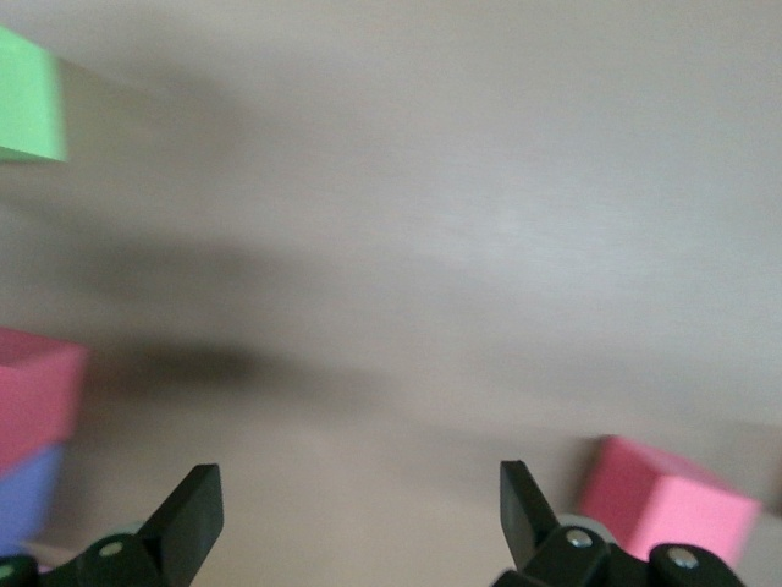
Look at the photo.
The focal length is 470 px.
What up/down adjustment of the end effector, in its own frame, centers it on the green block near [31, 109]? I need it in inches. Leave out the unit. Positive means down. -5.9
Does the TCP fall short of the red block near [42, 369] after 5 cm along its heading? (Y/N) Y
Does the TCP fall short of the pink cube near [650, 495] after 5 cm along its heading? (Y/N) Y
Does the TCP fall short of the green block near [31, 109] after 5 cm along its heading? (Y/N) Y
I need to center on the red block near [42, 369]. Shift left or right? left
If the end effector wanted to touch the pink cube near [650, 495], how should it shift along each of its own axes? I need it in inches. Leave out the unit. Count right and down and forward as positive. [+6.5, +2.8, +4.1]
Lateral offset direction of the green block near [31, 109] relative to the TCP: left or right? left
